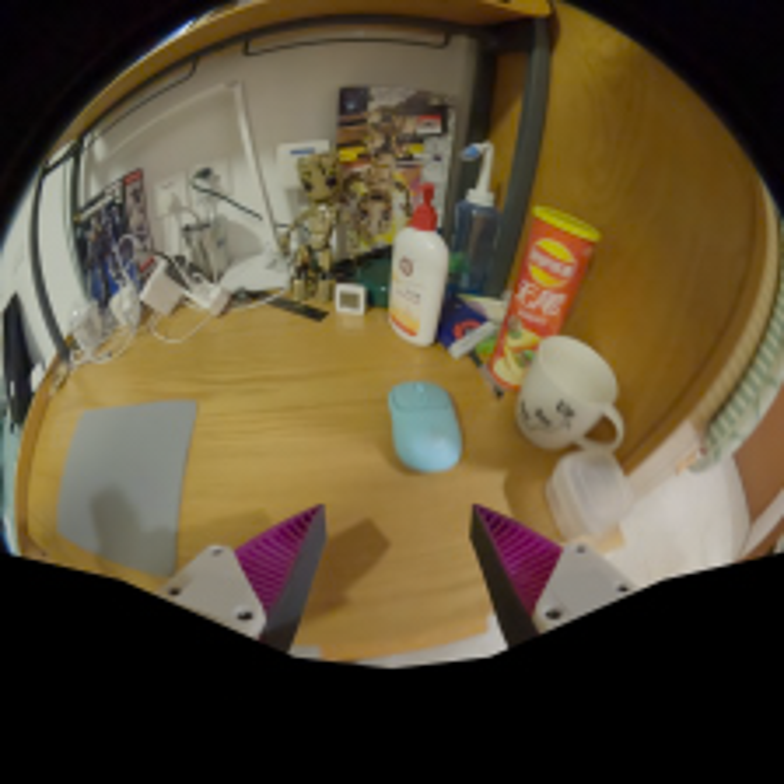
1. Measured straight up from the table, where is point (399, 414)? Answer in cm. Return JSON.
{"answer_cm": 2.4}
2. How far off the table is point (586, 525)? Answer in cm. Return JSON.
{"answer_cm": 4.1}
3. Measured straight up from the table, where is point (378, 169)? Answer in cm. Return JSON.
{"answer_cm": 19.3}
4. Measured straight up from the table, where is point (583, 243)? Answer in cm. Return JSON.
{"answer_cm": 20.0}
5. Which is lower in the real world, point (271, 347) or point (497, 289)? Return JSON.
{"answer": "point (271, 347)"}
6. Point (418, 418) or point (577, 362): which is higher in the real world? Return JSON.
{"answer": "point (577, 362)"}
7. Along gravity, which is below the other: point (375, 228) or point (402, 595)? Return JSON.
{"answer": "point (402, 595)"}
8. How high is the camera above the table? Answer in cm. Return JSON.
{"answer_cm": 25.8}
